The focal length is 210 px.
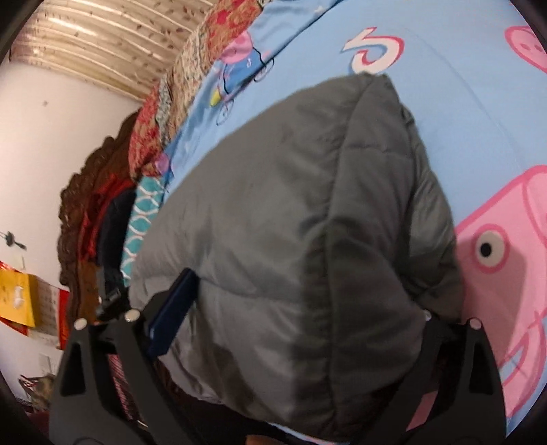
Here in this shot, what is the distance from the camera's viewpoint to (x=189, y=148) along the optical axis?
2.133 ft

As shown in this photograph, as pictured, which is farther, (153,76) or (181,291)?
(153,76)

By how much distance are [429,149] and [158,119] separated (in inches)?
38.10

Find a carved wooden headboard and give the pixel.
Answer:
[71,214]

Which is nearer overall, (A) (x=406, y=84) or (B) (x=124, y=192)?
(A) (x=406, y=84)

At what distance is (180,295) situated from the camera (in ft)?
0.276

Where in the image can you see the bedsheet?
(479,103)

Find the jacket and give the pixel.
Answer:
(308, 223)

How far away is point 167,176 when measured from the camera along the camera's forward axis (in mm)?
815

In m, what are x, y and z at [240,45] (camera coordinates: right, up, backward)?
(-0.090, 0.428, -0.396)

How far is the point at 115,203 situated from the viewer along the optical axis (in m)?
0.757

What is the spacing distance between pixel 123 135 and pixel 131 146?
410 mm

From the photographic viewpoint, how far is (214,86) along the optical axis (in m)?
0.495

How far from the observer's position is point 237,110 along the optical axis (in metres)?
0.420

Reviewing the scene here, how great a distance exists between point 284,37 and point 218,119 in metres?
0.277

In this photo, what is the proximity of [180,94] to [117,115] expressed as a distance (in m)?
0.945

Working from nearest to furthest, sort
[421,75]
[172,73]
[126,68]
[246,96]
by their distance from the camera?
[421,75], [246,96], [172,73], [126,68]

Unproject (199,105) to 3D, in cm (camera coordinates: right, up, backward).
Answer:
(-23.0, 33.3, -54.0)

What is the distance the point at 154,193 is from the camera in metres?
0.827

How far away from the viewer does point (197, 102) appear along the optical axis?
1.758 feet
